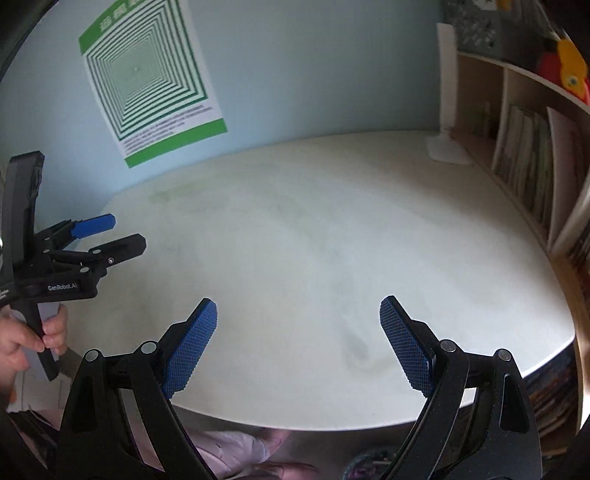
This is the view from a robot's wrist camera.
- additional distance the surface at (x=173, y=129) beyond the surface at (x=222, y=388): 39 cm
- additional distance the surface at (x=188, y=76) beyond the surface at (x=279, y=391): 27 cm
- additional distance the surface at (x=347, y=72) beyond the surface at (x=154, y=365): 41 cm
- the surface at (x=415, y=204) depth (from camera): 34 cm
- the surface at (x=173, y=129)–the surface at (x=415, y=204) distance: 73 cm
- measured distance the surface at (x=222, y=388) to the surface at (x=347, y=72): 72 cm
- Distance (the surface at (x=154, y=365), the surface at (x=279, y=391)): 18 cm
